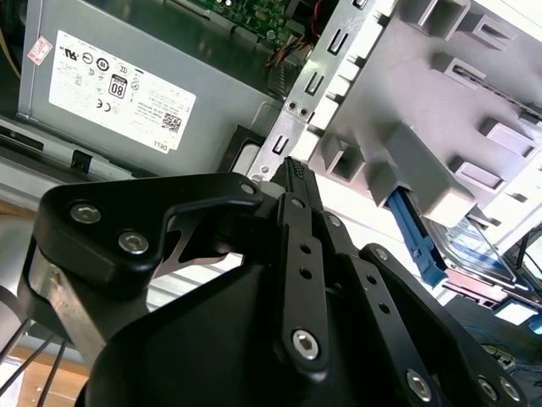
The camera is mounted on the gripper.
[INFO] camera-nearest of the spot at pixel x=256, y=313 and the spot at pixel x=522, y=360: the spot at pixel x=256, y=313
[INFO] direct distance the spot at pixel x=488, y=142–the spot at pixel x=316, y=281: 354 mm
[INFO] depth at the spot at pixel x=488, y=142: 349 mm
[INFO] depth at the spot at pixel x=368, y=130: 350 mm
[INFO] the spot at pixel x=410, y=81 depth from viewpoint: 323 mm
[INFO] measured depth of the spot at pixel x=316, y=281: 82 mm
[INFO] measured depth of the spot at pixel x=209, y=156: 206 mm
